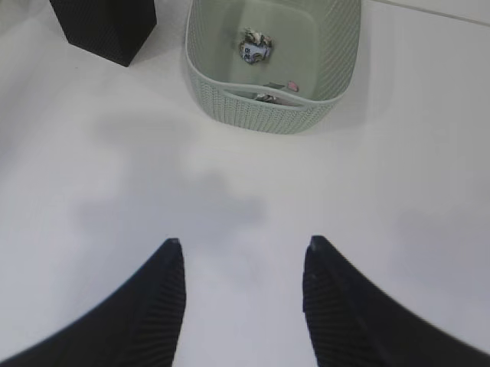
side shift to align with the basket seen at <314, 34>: 93mm to the right.
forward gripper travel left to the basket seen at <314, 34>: 378mm.
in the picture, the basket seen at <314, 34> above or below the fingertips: Above.
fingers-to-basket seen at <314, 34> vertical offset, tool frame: 33mm up.
